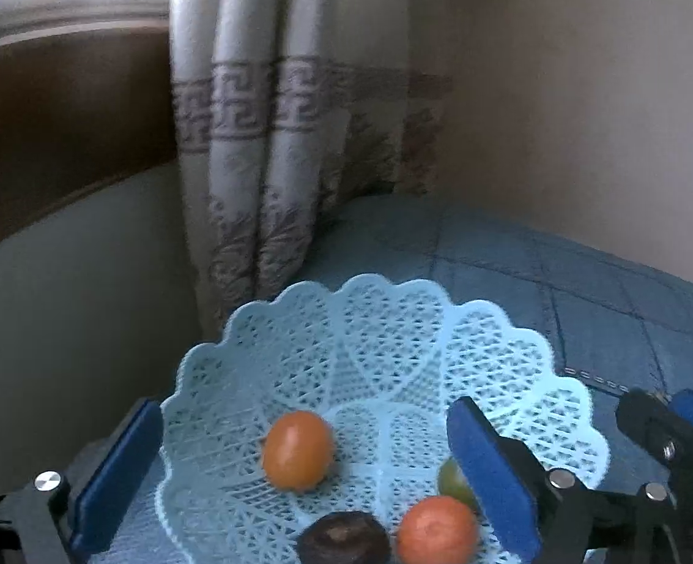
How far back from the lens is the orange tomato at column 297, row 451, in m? Maybe 0.163 metres.
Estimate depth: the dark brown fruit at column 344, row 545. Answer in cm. 12.8 centimetres or so.
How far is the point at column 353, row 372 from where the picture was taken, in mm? Looks like 236 millimetres.
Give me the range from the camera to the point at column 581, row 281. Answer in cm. About 38.1 centimetres from the camera.
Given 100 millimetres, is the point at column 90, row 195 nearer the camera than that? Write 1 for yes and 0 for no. 0
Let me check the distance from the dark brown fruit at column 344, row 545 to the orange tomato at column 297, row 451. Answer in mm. Around 51 millimetres.
